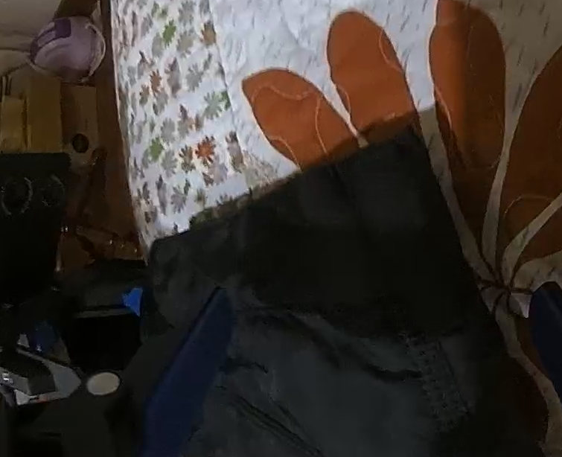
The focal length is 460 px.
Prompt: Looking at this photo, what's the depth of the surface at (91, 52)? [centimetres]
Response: Looks like 153.3 cm.

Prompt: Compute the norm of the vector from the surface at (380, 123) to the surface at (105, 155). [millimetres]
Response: 1558 mm

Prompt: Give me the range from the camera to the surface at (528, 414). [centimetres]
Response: The camera is 13.1 cm from the surface at (528, 414).

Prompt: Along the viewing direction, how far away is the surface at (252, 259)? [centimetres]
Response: I'd estimate 18.1 cm.

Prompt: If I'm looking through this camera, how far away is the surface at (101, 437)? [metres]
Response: Around 0.070 m.

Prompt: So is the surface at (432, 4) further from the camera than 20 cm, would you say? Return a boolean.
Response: False

